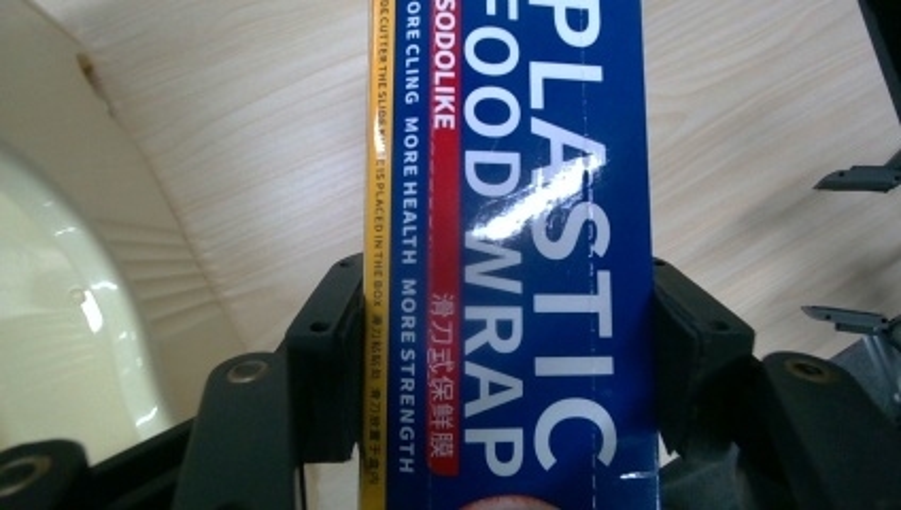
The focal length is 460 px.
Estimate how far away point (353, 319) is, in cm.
8.1
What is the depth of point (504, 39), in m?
0.092
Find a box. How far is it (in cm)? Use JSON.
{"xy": [508, 377], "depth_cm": 8.5}
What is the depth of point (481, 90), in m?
0.091
